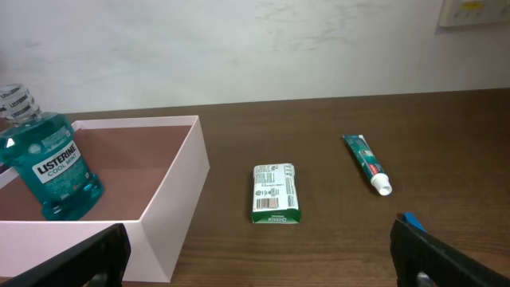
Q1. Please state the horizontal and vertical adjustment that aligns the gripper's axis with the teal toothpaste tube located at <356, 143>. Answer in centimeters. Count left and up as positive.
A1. -16.3, -10.0

